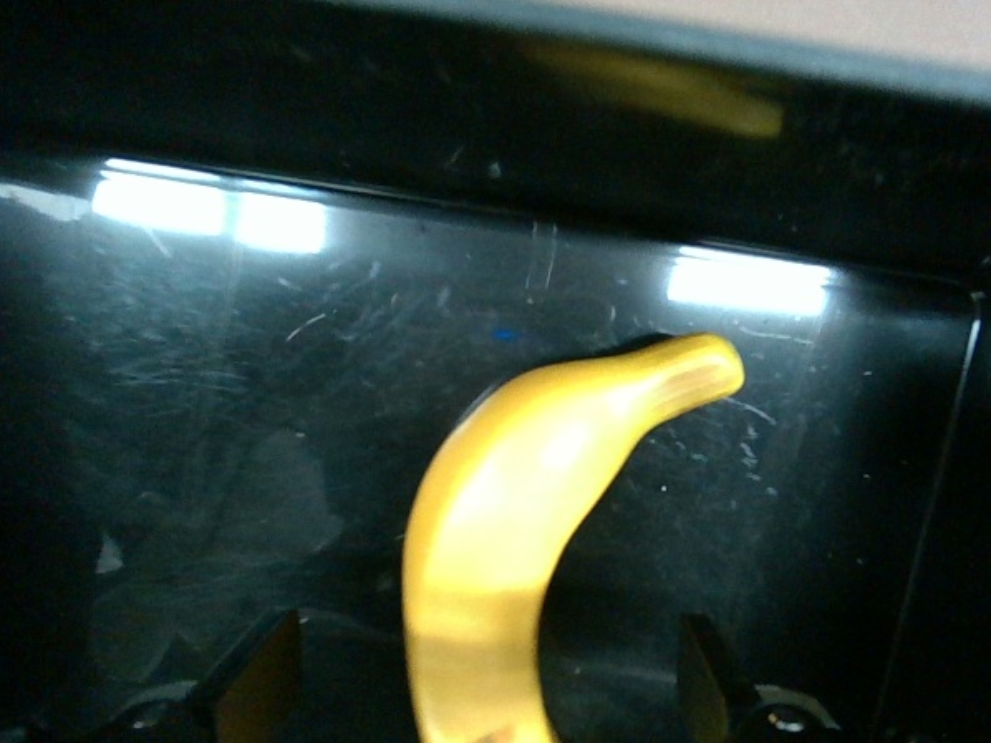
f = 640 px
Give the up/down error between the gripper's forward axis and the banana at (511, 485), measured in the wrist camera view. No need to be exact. Up: 5 centimeters.
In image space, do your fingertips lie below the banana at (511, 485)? Yes.
